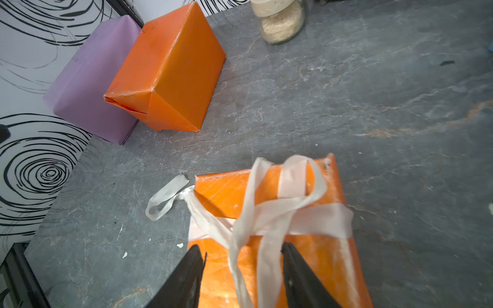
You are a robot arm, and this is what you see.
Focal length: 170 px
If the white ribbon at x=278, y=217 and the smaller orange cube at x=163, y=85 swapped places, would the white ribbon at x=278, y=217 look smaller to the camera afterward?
yes
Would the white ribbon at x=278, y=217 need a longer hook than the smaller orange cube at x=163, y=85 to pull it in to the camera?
no
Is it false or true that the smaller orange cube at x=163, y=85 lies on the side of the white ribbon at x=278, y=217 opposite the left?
false
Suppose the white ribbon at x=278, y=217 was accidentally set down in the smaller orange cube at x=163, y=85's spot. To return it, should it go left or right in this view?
right
